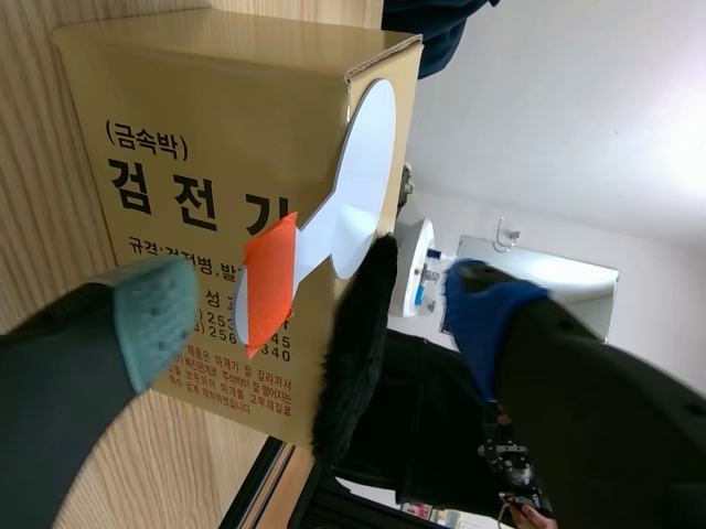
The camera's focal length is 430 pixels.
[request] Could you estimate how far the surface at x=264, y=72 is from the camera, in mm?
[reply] Roughly 121 mm.
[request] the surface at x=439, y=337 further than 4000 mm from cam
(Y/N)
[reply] N.
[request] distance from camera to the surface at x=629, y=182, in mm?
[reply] Roughly 1792 mm.
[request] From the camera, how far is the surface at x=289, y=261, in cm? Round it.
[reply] Roughly 11 cm.
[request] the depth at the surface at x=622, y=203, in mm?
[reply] Roughly 1970 mm.
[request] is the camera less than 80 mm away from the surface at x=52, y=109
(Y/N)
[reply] N.
